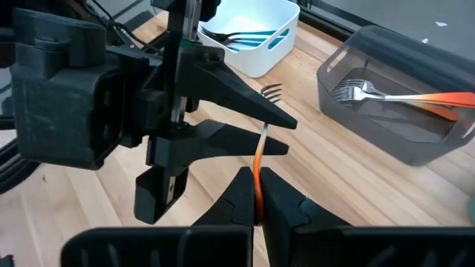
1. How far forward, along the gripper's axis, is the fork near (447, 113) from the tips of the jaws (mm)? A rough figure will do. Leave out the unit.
241
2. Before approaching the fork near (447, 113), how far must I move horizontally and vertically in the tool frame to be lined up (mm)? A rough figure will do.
right: 299, down: 38
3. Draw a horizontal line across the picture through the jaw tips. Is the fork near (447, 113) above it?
yes
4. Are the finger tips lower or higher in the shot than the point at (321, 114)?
lower
